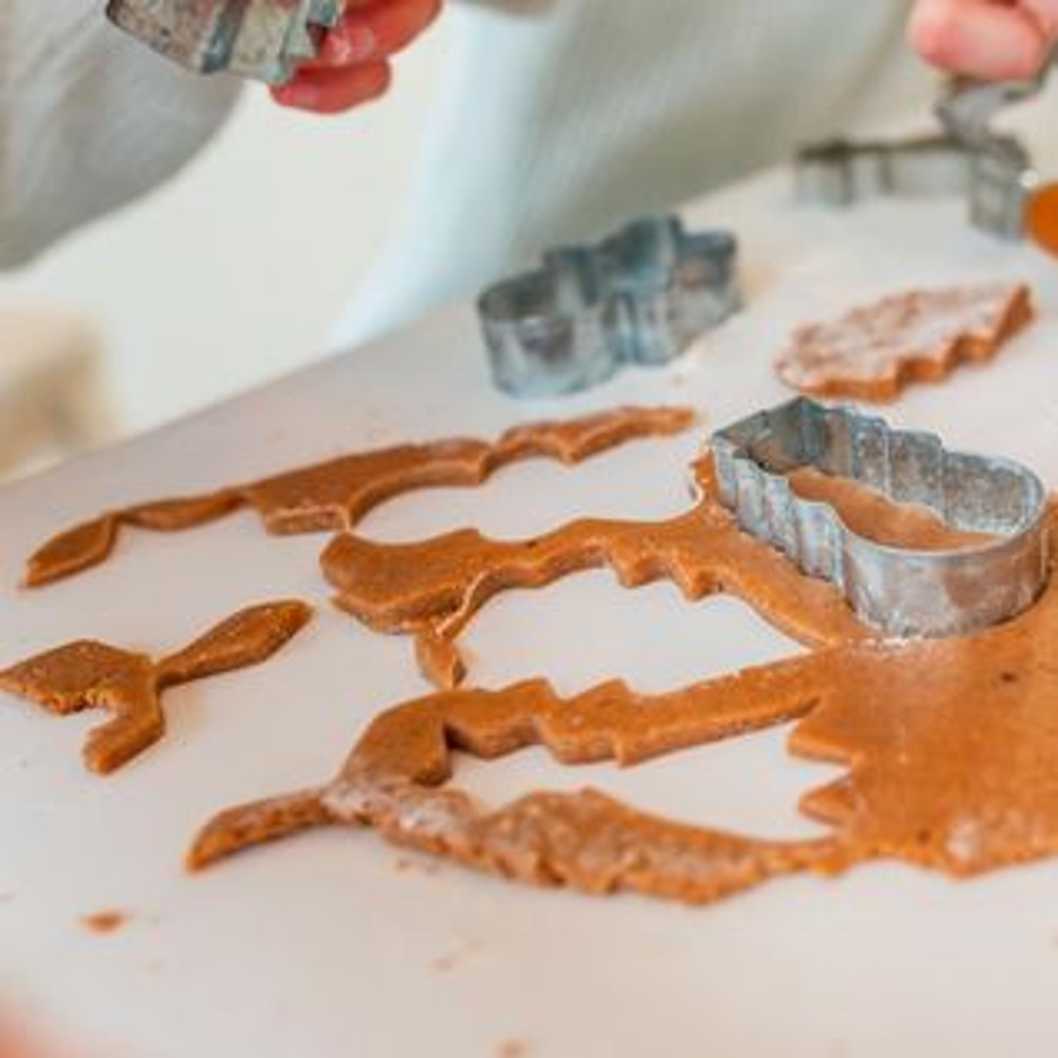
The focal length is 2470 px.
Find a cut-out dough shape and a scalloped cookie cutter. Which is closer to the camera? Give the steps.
Cut-out dough shape: pixel (899, 720), depth ~ 49.1 cm
Scalloped cookie cutter: pixel (906, 484), depth ~ 55.1 cm
Compare the depths: 49.1 < 55.1
Answer: cut-out dough shape
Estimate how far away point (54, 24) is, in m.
0.635
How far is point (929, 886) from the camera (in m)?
0.459
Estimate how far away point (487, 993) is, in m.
0.448
